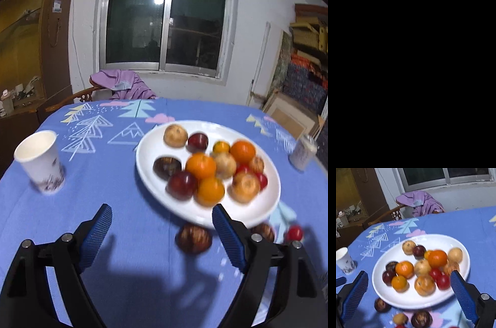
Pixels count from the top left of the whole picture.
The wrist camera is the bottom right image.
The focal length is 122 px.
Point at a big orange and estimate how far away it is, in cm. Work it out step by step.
Location: (437, 257)
Opposite edges: (427, 259), (447, 259)
Size in pixels = 447 - 427 = 20 px
True size ≈ 4.6 cm
Depth = focal length * true size / size in pixels = 122 * 4.6 / 20 = 28.1 cm
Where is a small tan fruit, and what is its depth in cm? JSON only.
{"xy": [400, 318], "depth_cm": 20.0}
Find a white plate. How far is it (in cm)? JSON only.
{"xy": [428, 241], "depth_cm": 39.4}
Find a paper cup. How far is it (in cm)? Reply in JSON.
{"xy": [343, 261], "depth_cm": 36.7}
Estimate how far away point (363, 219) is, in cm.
121.4
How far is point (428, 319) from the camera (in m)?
0.190
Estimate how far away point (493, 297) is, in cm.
18.8
